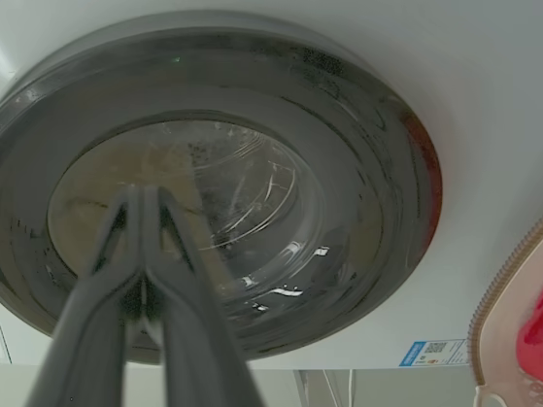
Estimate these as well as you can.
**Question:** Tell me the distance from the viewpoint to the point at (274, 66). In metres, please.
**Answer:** 0.370

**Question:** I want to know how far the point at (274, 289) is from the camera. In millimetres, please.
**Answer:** 628

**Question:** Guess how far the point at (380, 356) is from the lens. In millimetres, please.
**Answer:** 779

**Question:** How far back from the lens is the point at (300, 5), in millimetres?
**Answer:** 396

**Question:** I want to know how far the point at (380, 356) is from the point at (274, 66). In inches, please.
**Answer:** 21.4

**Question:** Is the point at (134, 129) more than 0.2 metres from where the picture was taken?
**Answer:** yes

